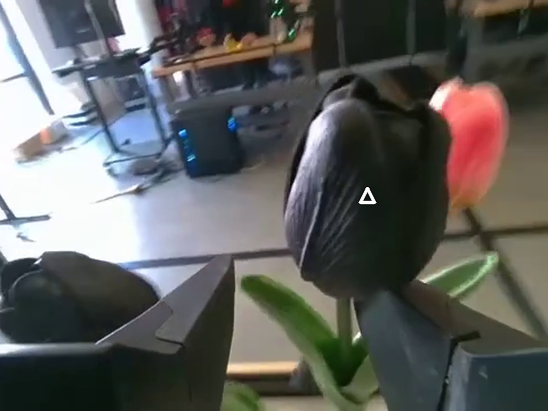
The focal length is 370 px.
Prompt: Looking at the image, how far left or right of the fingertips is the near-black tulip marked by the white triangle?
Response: 1.1 cm to the right.

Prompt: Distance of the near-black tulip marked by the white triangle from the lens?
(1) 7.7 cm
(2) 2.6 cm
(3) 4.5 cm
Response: 1

